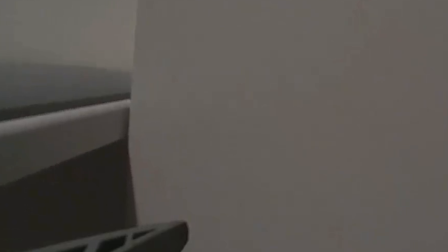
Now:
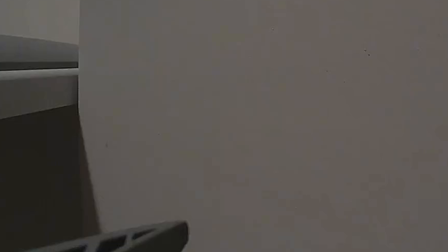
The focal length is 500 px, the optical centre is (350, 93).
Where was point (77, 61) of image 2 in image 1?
[129, 89]
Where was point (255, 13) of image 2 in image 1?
[314, 54]
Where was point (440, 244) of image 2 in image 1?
out of view
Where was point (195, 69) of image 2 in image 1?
[250, 108]
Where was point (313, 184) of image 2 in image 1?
[363, 230]
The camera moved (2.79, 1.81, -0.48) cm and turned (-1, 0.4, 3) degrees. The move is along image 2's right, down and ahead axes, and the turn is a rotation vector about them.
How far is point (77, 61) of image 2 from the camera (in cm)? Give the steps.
Same point in image 1: (129, 89)
Lens distortion: too large to triangulate
Estimated depth ~ 25.8 cm
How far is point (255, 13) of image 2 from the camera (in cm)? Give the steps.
Same point in image 1: (314, 54)
Lens distortion: small
With the camera's turn undone = (314, 54) rotated by (1, -0.4, -3) degrees = (308, 47)
Disparity in x = 308 - 255 = 53 px
Pixels from centre = 308 - 350 = -42 px
Depth = (focal length * move right - pixels from centre * move ahead) / disparity = (500 * 2.79 - (-42) * (-0.48)) / 53 = (1395 - 20.16) / 53 = 1374.84 / 53 = 25.9 cm
